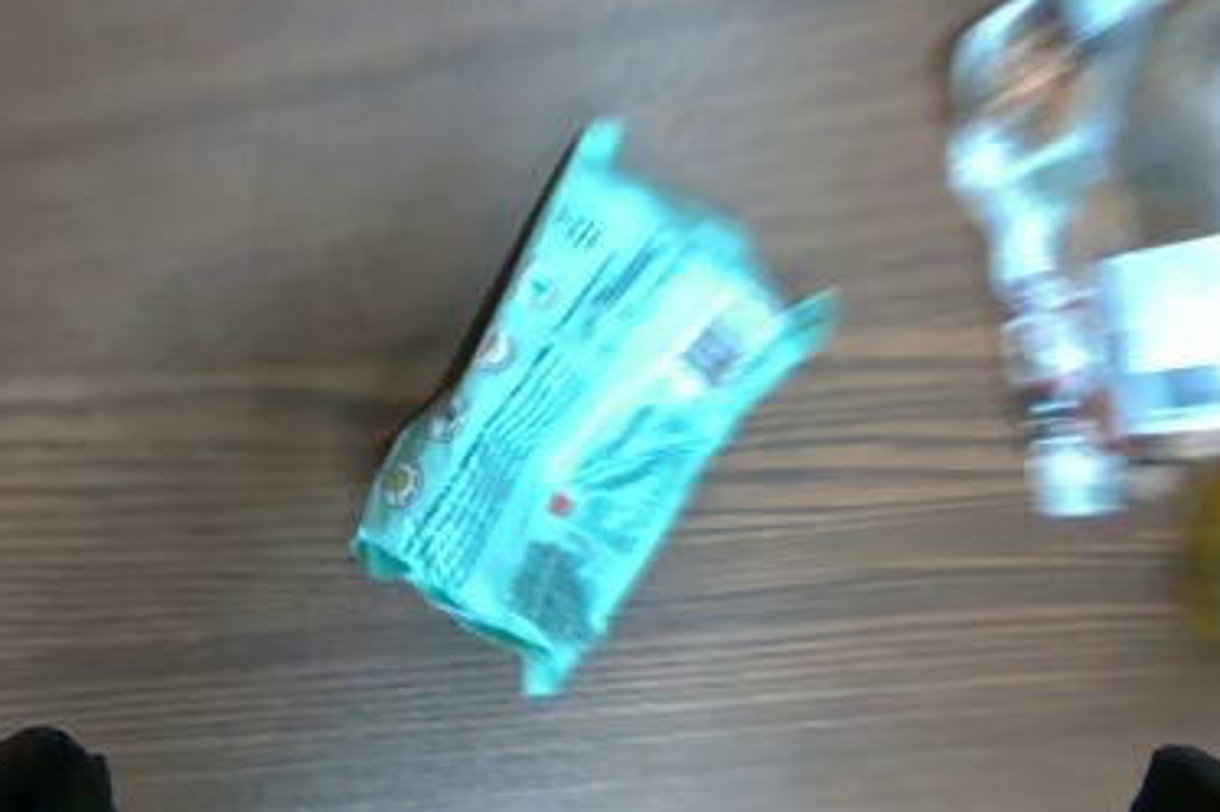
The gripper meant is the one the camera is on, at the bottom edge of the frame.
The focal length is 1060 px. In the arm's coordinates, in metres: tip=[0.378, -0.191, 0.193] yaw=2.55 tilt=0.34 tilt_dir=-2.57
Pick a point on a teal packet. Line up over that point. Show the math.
Teal packet: at (579, 435)
Going straight down, the gripper lands at: (511, 463)
Gap right in the picture ≈ 0.018 m
Gap up in the picture ≈ 0.006 m
Picture right, in the arm's axes = (cos(yaw), sin(yaw)) = (cos(2.55), sin(2.55)) = (-0.830, 0.558)
Picture up, in the arm's axes = (-sin(yaw), cos(yaw)) = (-0.558, -0.830)
Move = gap right × picture right + gap up × picture up = 0.018 × (-0.830, 0.558) + 0.006 × (-0.558, -0.830) = (-0.018, 0.005) m
Target = tip + move = (0.378, -0.191) + (-0.018, 0.005) = (0.360, -0.186) m
Distance to move = √((-0.018)² + 0.005²) = 0.019 m
Lined up before moving (within 0.02 m)? 0.019 < 0.02, so yes
